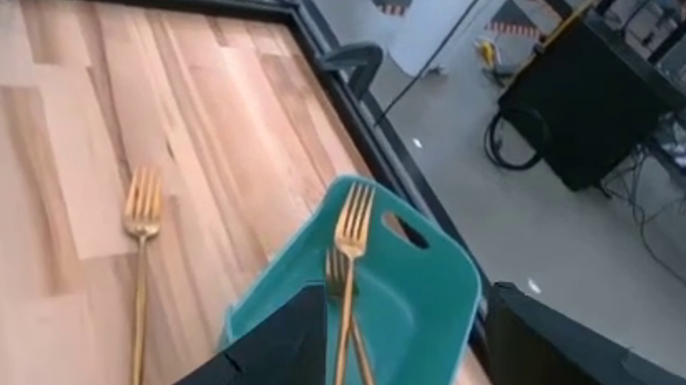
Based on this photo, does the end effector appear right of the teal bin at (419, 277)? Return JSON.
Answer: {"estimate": false}
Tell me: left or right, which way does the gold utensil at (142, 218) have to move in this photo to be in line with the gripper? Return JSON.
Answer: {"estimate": "right"}
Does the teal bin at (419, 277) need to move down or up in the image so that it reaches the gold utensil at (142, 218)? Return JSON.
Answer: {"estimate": "up"}
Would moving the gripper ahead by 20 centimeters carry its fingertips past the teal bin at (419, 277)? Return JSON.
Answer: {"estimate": false}
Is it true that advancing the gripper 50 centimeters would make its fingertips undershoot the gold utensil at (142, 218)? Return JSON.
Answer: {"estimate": false}
